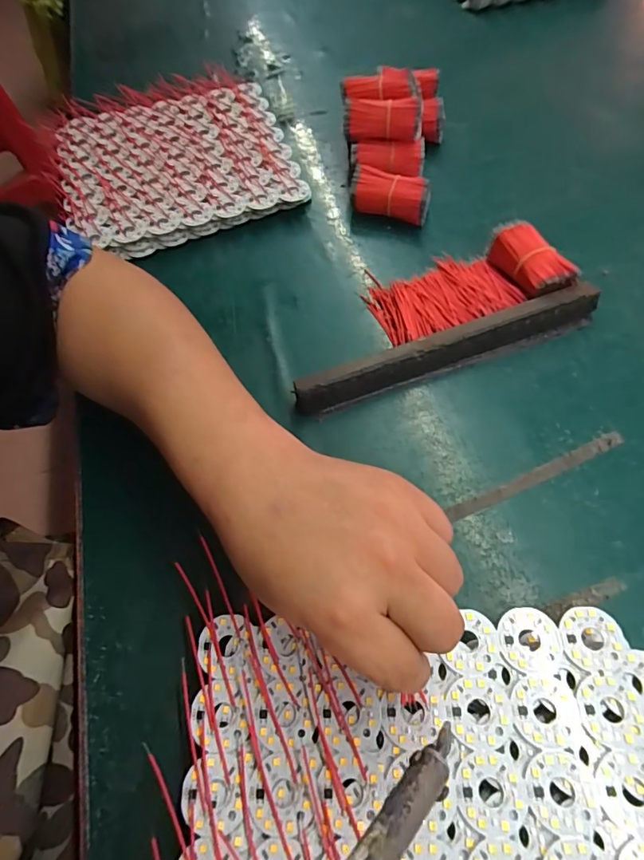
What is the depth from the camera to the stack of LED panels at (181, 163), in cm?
49.4
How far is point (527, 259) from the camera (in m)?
0.364
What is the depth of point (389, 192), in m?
0.422
